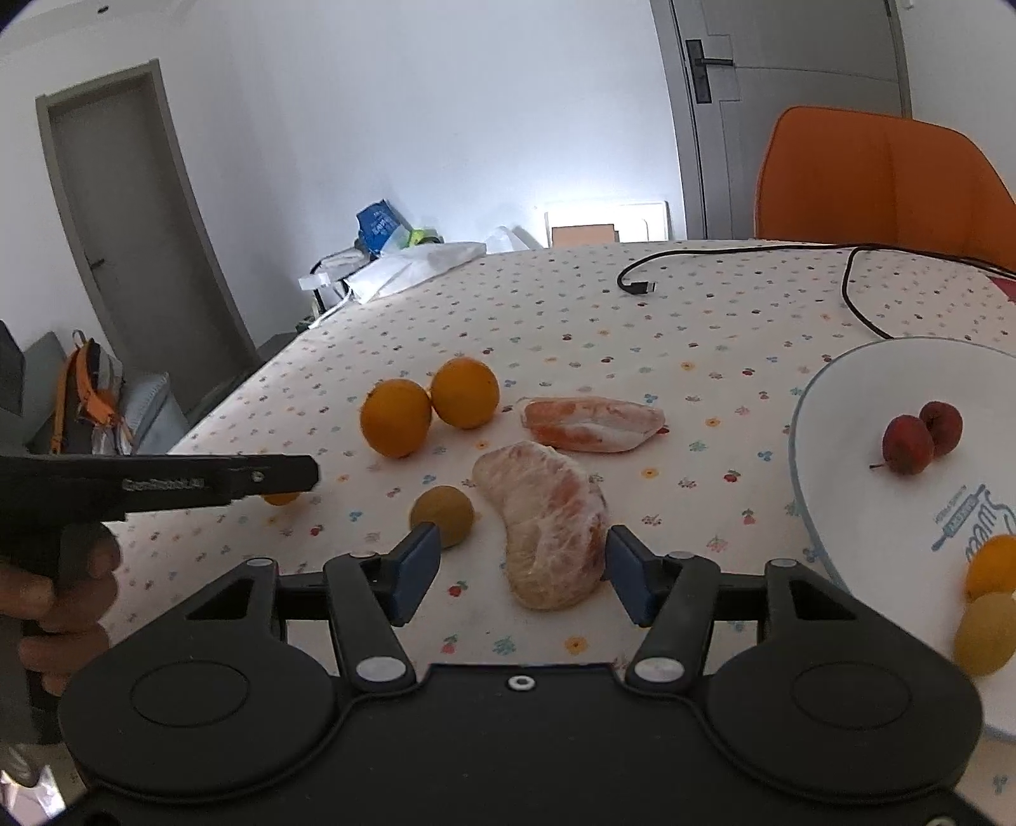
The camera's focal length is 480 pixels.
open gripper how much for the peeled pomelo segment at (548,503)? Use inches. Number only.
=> 1.5
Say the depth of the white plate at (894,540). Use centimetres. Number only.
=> 13.4
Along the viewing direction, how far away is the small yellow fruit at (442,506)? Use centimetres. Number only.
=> 18.8
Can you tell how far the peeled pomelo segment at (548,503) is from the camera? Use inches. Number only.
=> 7.0
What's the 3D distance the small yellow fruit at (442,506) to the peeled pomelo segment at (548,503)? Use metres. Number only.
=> 0.043
